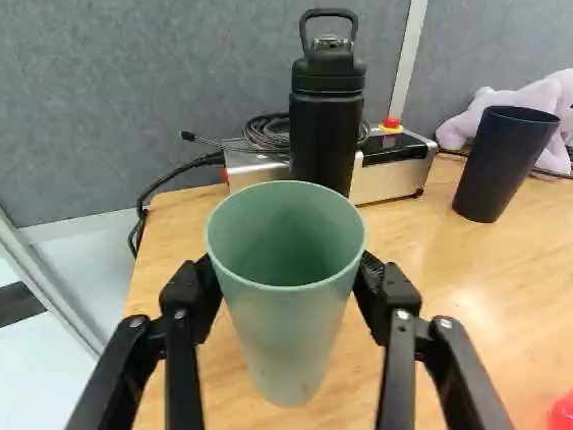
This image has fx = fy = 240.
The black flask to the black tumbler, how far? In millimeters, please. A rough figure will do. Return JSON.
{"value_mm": 289}
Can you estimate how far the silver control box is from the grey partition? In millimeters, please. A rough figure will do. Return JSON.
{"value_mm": 434}
